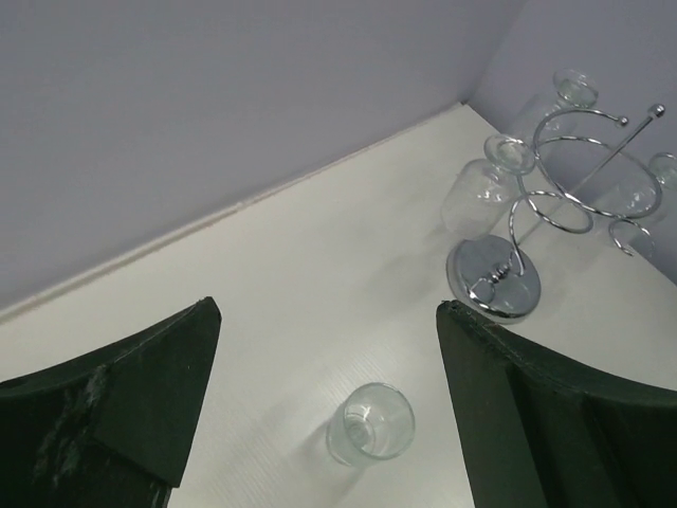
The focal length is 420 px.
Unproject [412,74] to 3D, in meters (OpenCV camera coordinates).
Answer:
(0.112, -0.293, 0.655)

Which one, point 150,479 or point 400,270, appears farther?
point 400,270

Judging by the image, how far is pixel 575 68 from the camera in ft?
2.320

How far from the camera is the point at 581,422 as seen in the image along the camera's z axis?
0.066 metres

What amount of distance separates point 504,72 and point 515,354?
2.799ft

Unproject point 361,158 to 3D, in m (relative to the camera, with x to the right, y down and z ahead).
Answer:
(0.034, -0.173, 0.710)

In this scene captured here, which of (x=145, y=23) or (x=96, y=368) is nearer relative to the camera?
(x=96, y=368)

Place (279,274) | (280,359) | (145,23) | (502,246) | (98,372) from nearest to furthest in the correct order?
(98,372), (145,23), (280,359), (279,274), (502,246)

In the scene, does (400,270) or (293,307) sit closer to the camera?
(293,307)

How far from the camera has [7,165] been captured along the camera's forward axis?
34.8 centimetres

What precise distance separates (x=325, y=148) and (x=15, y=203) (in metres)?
0.407

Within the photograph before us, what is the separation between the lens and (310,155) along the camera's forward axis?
638 mm

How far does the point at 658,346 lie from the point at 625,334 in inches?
2.20

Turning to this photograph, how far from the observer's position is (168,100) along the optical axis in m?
0.403

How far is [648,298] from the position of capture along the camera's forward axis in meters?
0.683

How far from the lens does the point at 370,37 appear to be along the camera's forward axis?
1.735 ft

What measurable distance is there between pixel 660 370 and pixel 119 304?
76.1 centimetres

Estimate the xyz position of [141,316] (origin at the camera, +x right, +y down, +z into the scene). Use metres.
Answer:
(-0.238, 0.069, 0.490)

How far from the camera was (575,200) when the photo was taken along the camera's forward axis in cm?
41.8

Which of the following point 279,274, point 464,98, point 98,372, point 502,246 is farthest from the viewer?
point 464,98

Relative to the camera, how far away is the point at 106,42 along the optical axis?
12.81 inches

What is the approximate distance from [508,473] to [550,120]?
506 mm

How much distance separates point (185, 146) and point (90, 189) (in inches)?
4.26
